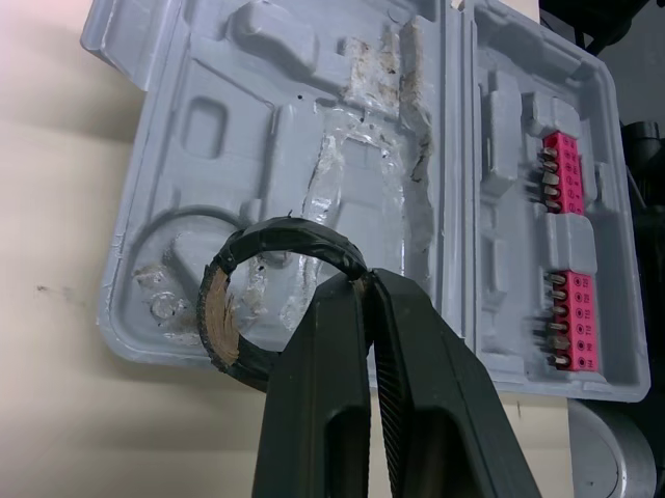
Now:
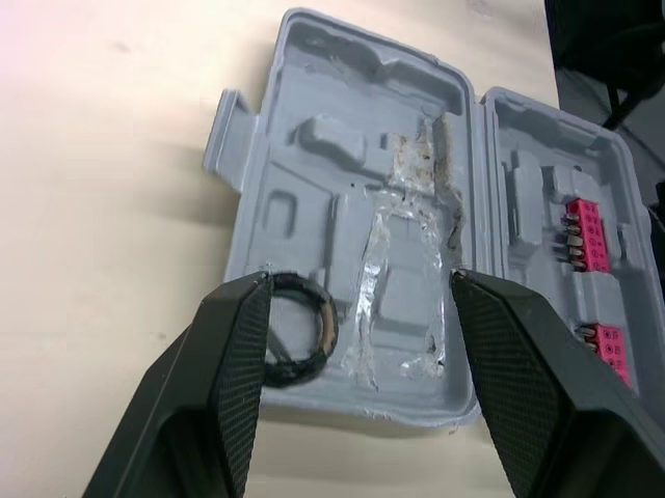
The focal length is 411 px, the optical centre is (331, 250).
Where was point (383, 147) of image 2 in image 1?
[340, 53]
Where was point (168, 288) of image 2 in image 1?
[52, 220]
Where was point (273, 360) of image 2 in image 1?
[192, 311]
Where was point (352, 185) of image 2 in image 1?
[299, 97]
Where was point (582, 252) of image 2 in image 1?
[557, 192]
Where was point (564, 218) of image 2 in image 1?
[541, 153]
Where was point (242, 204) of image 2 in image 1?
[148, 106]
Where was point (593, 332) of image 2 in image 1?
[563, 279]
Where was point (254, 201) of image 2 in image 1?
[166, 105]
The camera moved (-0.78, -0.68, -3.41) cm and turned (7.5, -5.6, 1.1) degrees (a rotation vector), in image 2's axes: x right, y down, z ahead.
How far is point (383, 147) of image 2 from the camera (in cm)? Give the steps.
Same point in image 1: (340, 53)
Lens distortion: small
Corrected for the turn = (340, 53) rotated by (-7.5, 5.6, -1.1) degrees = (376, 114)
Disparity in y = 114 - 147 = -33 px
Pixels from centre = 114 - 250 = -136 px
Depth = (focal length * move down - pixels from centre * move ahead) / disparity = (411 * (-0.68) - (-136) * (-3.41)) / (-33) = (-279.48 - 463.76) / (-33) = -743.24 / (-33) = 22.5 cm
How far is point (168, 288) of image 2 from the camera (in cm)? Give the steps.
Same point in image 1: (52, 220)
Lens distortion: small
Corrected for the turn = (52, 220) rotated by (-7.5, 5.6, -1.1) degrees = (107, 279)
Disparity in x = 107 - 168 = -61 px
Pixels from centre = 107 - 331 = -224 px
Depth = (focal length * move right - pixels from centre * move ahead) / disparity = (411 * (-0.78) - (-224) * (-3.41)) / (-61) = (-320.58 - 763.84) / (-61) = -1084.42 / (-61) = 17.8 cm
